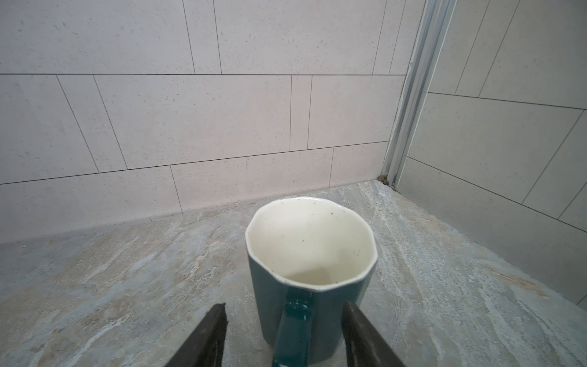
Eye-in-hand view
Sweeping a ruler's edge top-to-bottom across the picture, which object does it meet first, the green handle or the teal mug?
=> the teal mug
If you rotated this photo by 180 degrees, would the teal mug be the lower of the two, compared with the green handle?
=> yes
